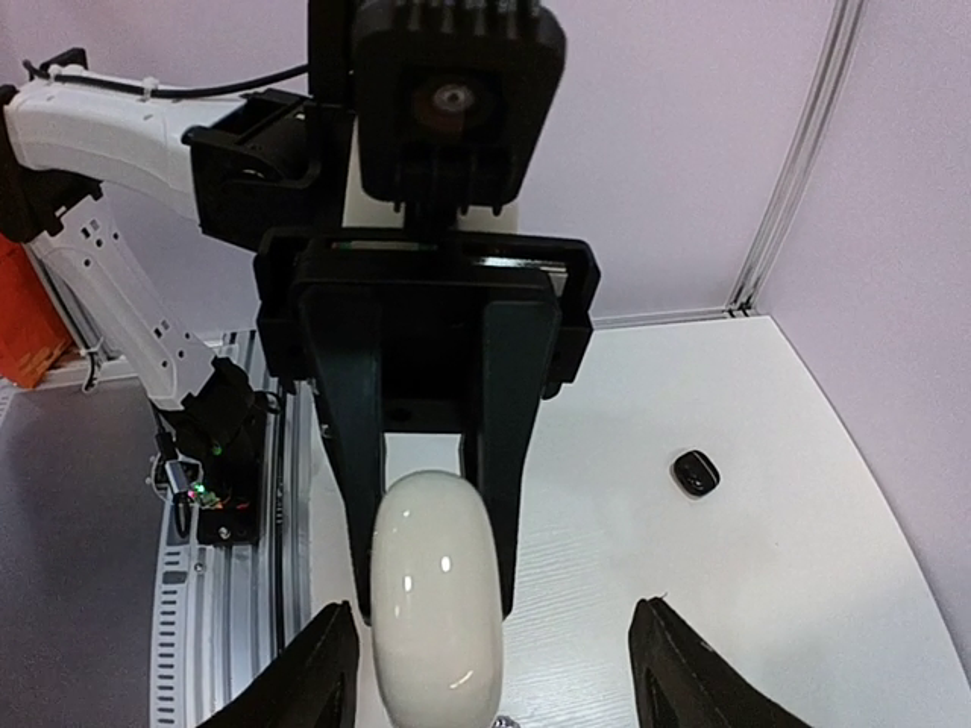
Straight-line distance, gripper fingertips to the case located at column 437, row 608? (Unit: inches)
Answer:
It measures 0.8 in.
